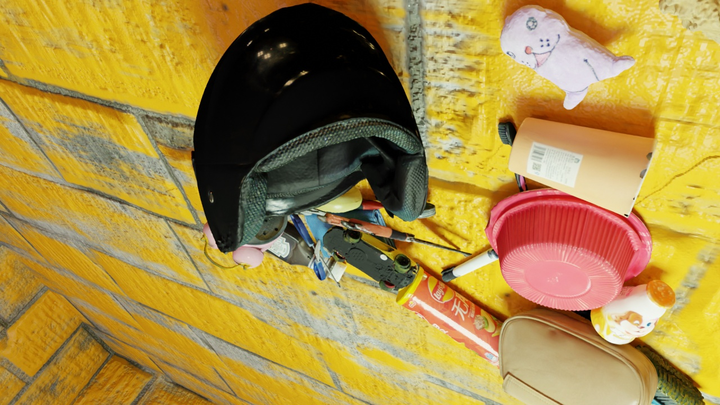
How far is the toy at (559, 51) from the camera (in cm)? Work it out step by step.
Edge pixels: (521, 6), (602, 80)
Actual size across the view ≈ 9.8 cm
Size in the image = sqrt((602 - 521)^2 + (80 - 6)^2) = 110 px
Focal length ≈ 520 px
Depth = focal length * actual size / size in the image = 520 * 9.8 / 110 = 46.3 cm
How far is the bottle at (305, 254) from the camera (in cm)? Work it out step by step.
Edge pixels: (278, 237), (339, 282)
Actual size across the view ≈ 14.0 cm
Size in the image = sqrt((339 - 278)^2 + (282 - 237)^2) = 76 px
Depth = focal length * actual size / size in the image = 520 * 14.0 / 76 = 95.8 cm
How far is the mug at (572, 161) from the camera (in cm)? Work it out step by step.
Edge pixels: (516, 132), (643, 181)
Actual size across the view ≈ 13.6 cm
Size in the image = sqrt((643 - 516)^2 + (181 - 132)^2) = 136 px
Depth = focal length * actual size / size in the image = 520 * 13.6 / 136 = 52.0 cm
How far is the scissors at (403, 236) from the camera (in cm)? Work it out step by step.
Edge pixels: (319, 215), (469, 253)
Actual size across the view ≈ 21.3 cm
Size in the image = sqrt((469 - 319)^2 + (253 - 215)^2) = 155 px
Depth = focal length * actual size / size in the image = 520 * 21.3 / 155 = 71.5 cm
